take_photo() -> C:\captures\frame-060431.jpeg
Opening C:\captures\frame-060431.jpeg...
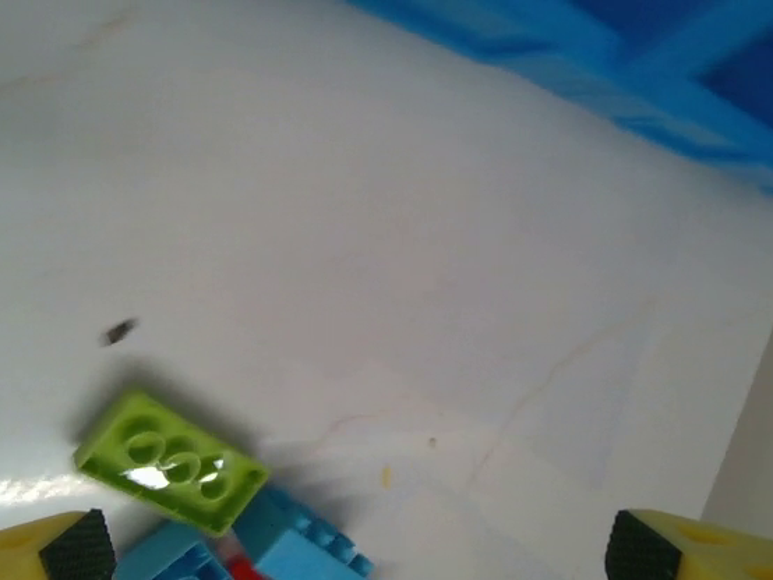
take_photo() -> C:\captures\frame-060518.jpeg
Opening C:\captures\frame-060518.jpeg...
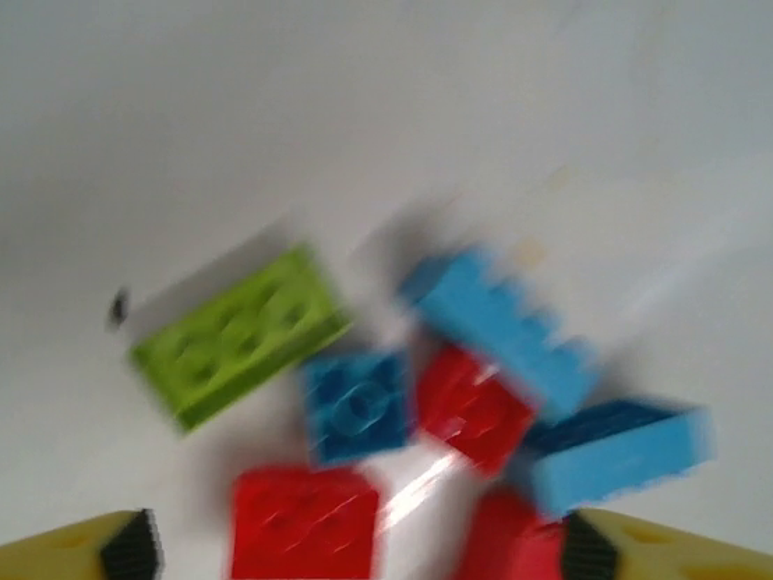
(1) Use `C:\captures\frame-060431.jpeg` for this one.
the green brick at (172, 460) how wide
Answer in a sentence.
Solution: Edge to edge, the green brick at (172, 460) spans 3.1 cm.
